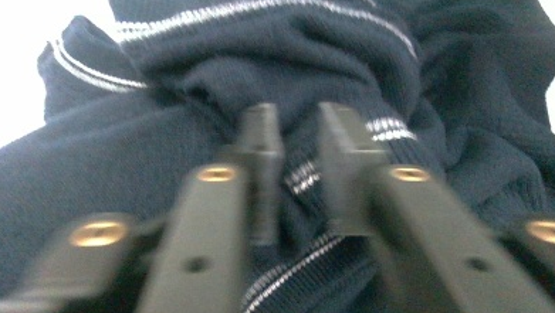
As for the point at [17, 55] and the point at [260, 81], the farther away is the point at [17, 55].
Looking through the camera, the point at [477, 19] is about 21 cm away.
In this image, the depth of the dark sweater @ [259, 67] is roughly 12 cm.
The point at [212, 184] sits 8 cm from the camera.
